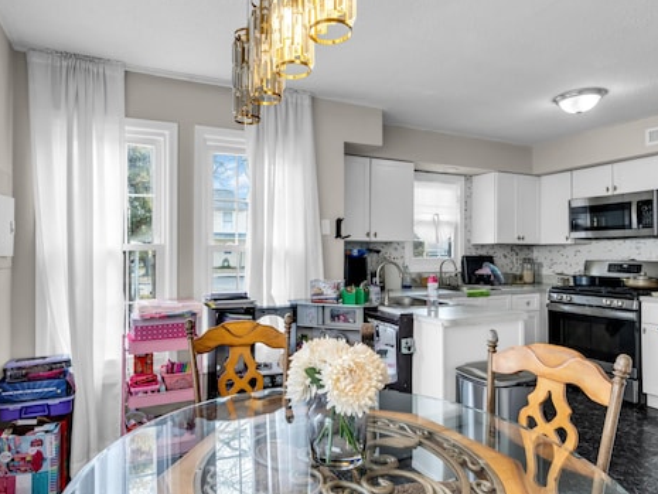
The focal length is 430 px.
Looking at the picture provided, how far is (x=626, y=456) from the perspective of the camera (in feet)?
9.60

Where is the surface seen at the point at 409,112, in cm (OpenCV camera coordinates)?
(71, -121, 404)

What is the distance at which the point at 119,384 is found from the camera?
266 centimetres

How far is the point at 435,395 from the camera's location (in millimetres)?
2613

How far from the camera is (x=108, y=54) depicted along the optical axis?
8.81ft

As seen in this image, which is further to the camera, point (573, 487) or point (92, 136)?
point (92, 136)

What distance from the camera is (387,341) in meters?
2.75

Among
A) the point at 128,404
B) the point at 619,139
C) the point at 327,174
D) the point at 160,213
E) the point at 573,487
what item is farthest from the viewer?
the point at 619,139

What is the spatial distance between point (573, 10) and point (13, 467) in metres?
3.79

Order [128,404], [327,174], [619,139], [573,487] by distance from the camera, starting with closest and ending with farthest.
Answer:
[573,487], [128,404], [327,174], [619,139]

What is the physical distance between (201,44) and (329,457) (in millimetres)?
2458

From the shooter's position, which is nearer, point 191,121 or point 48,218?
point 48,218

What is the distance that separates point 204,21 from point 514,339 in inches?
105

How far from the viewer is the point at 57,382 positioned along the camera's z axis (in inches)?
88.9

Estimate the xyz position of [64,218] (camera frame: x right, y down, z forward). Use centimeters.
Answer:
(-166, -18, 256)

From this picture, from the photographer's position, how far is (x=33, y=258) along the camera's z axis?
8.22 ft

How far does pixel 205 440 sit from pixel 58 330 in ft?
5.63

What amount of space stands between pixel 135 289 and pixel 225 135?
1.33 metres

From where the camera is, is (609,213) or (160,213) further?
(609,213)

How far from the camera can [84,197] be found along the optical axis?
2605 millimetres

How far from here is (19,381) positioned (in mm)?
2195

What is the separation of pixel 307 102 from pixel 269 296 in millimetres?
1554

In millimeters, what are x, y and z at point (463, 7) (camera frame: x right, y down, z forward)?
(689, -1246, 2384)
